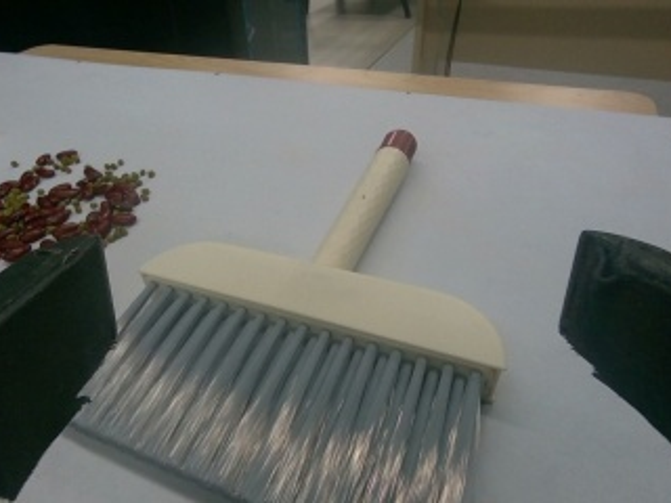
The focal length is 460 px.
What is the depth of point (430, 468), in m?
0.153
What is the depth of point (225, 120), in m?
0.385
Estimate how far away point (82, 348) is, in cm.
7.3
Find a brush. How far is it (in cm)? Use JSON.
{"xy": [296, 376], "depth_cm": 17.6}
